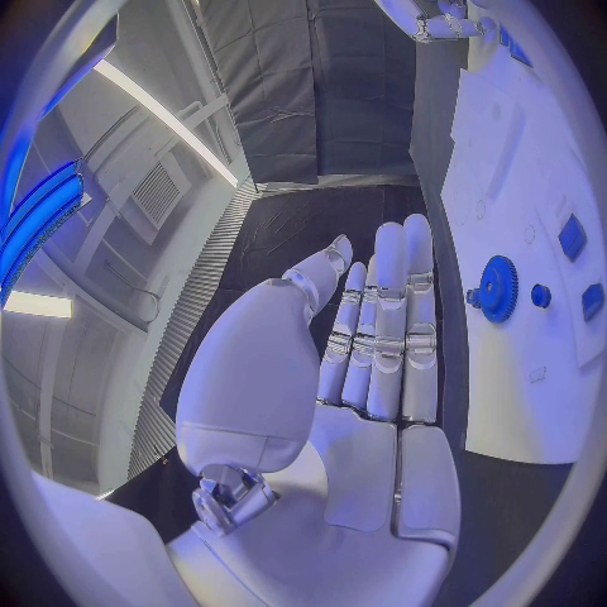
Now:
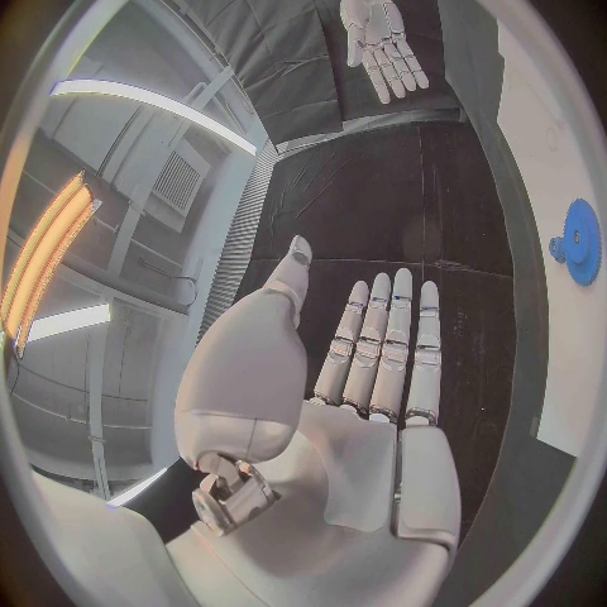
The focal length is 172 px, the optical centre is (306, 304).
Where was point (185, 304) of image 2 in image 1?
[145, 320]
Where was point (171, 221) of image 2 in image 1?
[143, 231]
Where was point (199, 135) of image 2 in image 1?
[185, 153]
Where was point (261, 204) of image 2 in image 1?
[233, 236]
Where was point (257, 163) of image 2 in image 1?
[236, 196]
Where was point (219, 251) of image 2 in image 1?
[187, 272]
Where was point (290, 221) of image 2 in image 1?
[260, 258]
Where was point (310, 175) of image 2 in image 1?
[283, 218]
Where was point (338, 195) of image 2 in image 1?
[306, 241]
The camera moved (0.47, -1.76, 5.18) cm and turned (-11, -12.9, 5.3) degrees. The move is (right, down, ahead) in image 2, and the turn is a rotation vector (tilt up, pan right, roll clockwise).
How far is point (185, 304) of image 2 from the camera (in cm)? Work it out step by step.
Match in image 1: (145, 320)
Lens distortion: too large to triangulate
Depth by eye: about 138.0 cm
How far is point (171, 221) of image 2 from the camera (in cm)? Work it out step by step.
Match in image 1: (143, 231)
Lens distortion: too large to triangulate
Depth by eye: about 144.7 cm
